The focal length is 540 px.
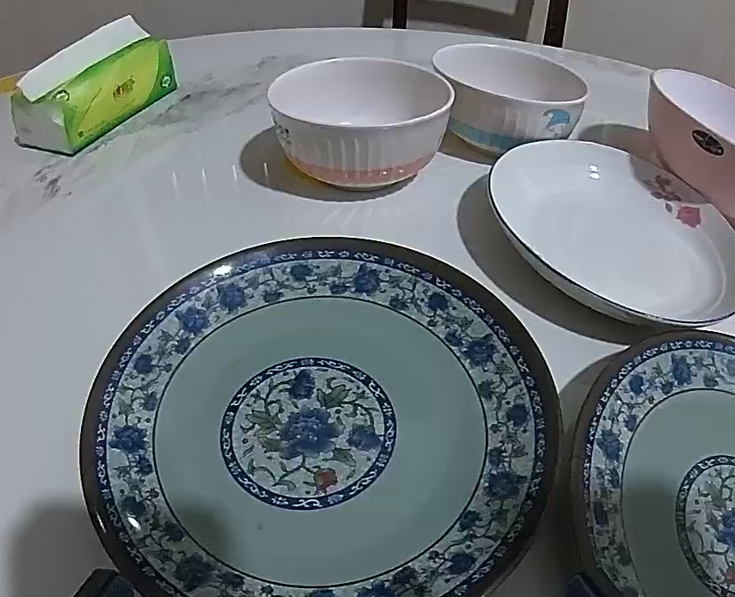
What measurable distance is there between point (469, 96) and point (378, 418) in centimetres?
22.8

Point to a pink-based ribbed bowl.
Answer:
(358, 122)

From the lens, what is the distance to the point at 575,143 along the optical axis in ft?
1.158

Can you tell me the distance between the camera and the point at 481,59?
15.88 inches

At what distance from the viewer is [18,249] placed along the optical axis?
1.064ft

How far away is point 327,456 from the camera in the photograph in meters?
0.211

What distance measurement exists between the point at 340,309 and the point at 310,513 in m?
0.104

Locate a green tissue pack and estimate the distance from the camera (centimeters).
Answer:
(94, 92), 40.1 centimeters

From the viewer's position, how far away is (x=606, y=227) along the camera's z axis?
33.6 cm

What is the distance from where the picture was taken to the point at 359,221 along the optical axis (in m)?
0.328

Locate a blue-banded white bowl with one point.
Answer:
(512,96)

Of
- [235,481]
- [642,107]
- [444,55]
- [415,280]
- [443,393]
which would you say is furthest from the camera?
[642,107]

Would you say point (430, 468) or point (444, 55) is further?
point (444, 55)

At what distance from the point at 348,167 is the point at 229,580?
23.1 cm

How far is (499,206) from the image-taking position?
301mm

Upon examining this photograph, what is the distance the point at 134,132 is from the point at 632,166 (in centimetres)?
39.7

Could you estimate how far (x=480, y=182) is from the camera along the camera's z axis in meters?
0.364

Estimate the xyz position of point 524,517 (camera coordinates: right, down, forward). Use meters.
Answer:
(0.058, 0.077, 0.179)

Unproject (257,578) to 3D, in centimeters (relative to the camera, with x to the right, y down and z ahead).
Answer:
(-4.0, 9.9, 17.2)

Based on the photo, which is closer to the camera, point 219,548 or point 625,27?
point 219,548
